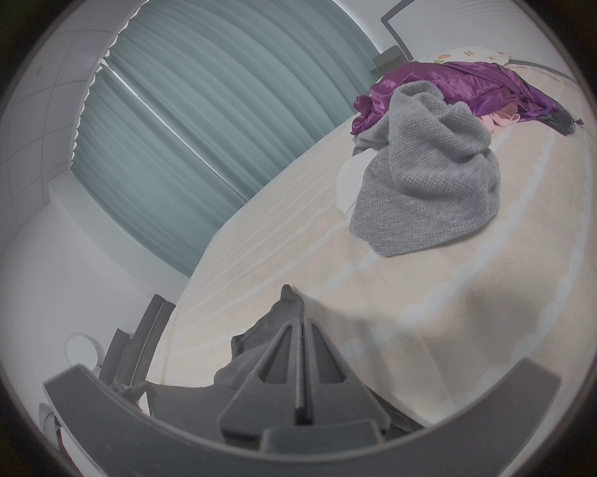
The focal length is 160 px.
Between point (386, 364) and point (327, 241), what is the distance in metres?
0.173

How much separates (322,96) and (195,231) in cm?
183.4

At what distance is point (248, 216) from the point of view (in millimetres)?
755

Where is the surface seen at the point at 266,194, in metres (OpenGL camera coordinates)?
(-0.169, 0.228, -0.815)

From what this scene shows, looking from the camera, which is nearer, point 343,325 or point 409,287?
point 409,287

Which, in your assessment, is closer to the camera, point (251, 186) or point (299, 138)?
point (299, 138)

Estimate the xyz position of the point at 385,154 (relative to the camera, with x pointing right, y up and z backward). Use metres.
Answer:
(0.093, 0.090, -0.147)

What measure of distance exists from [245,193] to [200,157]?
0.530 m

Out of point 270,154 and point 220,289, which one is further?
point 270,154

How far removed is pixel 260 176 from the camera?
52.00 inches

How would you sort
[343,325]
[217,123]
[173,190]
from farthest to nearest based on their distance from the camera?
[173,190]
[217,123]
[343,325]

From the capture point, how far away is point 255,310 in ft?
0.818

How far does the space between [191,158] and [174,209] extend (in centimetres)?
63.9

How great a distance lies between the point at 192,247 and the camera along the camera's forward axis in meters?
1.821

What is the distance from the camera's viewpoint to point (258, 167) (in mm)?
1279

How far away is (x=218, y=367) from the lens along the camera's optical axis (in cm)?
20.9

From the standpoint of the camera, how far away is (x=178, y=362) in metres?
0.295

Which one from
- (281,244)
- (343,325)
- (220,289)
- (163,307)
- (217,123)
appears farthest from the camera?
(163,307)

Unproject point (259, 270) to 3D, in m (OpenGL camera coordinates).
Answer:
(-0.082, -0.068, -0.327)

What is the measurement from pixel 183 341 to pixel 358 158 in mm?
613

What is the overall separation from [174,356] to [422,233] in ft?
2.043

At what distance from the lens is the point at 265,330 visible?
18.6 centimetres

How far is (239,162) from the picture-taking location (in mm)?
1253
